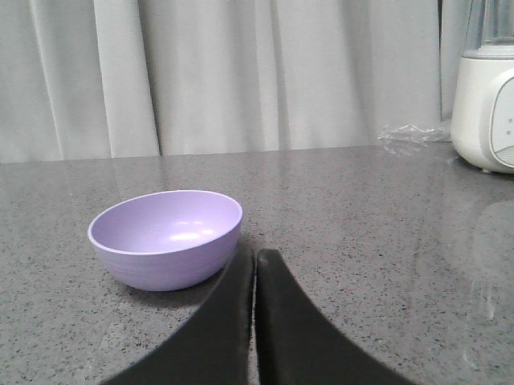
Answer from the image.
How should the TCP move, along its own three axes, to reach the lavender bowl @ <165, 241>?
9.0 centimetres left, then 13.1 centimetres down, then 25.2 centimetres forward.

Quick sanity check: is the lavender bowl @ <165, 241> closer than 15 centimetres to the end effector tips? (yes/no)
No.

